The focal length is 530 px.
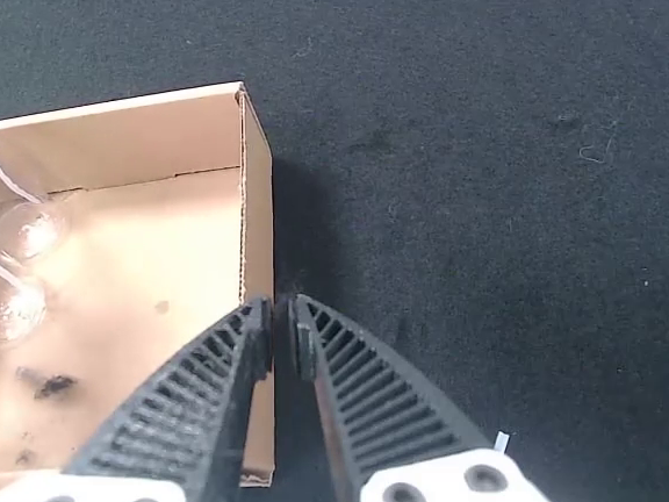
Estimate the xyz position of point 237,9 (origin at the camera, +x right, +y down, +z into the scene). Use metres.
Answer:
(-0.058, -0.144, 0.313)

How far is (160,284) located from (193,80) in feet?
0.410

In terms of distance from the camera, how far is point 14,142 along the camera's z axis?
0.748 ft

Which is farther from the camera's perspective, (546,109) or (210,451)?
(546,109)

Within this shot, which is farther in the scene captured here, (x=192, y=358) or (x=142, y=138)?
(x=142, y=138)

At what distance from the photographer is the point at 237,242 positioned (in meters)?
0.240

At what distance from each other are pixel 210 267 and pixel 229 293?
0.054ft

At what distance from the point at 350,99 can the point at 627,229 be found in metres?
0.140

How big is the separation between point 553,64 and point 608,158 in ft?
0.189

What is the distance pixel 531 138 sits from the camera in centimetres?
24.1

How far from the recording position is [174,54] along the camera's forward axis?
0.307m

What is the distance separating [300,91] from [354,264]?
4.20 inches

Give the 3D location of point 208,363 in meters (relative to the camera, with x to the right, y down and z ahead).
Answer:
(-0.026, 0.023, 0.109)

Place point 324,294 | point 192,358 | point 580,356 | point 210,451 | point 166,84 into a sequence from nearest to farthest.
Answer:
point 210,451 < point 192,358 < point 580,356 < point 324,294 < point 166,84

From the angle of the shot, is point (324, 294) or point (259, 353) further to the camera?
point (324, 294)

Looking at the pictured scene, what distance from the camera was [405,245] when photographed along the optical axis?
22.8 cm

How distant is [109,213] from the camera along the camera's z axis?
260mm

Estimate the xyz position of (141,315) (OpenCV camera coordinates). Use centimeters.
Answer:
(-8.6, 2.8, 23.2)

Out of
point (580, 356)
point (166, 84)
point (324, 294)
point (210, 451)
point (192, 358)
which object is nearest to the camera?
point (210, 451)

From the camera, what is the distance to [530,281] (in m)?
0.212

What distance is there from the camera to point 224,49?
0.988 feet

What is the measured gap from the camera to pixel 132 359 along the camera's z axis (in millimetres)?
223

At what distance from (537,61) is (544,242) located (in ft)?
0.322
